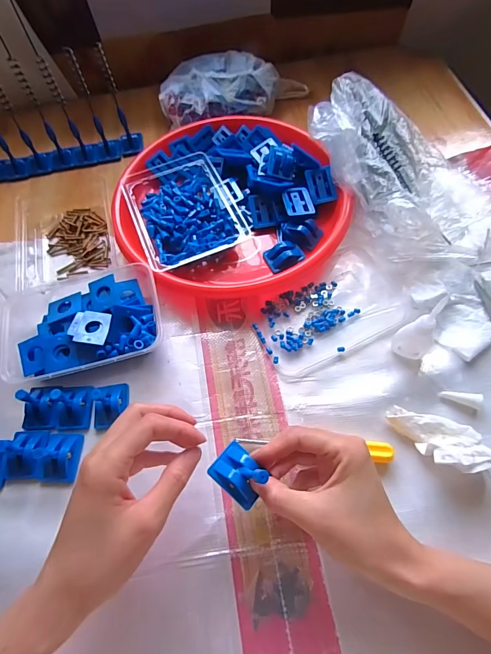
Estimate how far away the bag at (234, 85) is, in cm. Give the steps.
Edges: (160, 107), (307, 86)
Actual span: about 23.1 cm
Apparent span = sqrt((307 - 160)^2 + (107 - 86)^2) = 148 px
Focal length: about 360 px
Depth = focal length * actual span / apparent span = 360 * 23.1 / 148 = 56.2 cm
